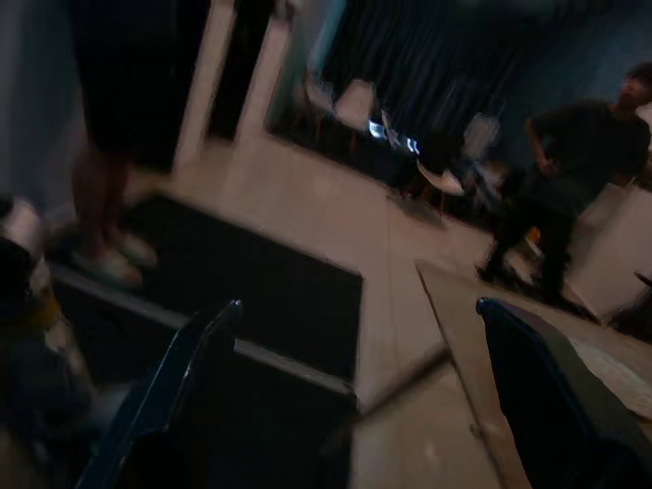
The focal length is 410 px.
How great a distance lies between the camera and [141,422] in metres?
0.067

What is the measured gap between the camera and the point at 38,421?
44.4 centimetres

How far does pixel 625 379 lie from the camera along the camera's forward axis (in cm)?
80.0

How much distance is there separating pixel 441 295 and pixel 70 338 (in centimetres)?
62.6

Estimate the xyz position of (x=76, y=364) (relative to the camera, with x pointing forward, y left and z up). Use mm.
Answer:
(438, 265, -133)

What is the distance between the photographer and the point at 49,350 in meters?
0.408

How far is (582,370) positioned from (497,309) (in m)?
0.027

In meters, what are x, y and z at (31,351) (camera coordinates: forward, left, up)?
(0.399, 0.286, -0.109)

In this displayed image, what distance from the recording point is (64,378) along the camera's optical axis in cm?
43.0

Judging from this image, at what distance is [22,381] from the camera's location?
41.5 cm

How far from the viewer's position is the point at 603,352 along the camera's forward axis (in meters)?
0.875

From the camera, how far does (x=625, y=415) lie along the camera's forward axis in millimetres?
70

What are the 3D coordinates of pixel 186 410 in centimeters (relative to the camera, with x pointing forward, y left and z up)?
(7.3, 2.5, -3.0)

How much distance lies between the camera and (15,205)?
34.7 centimetres
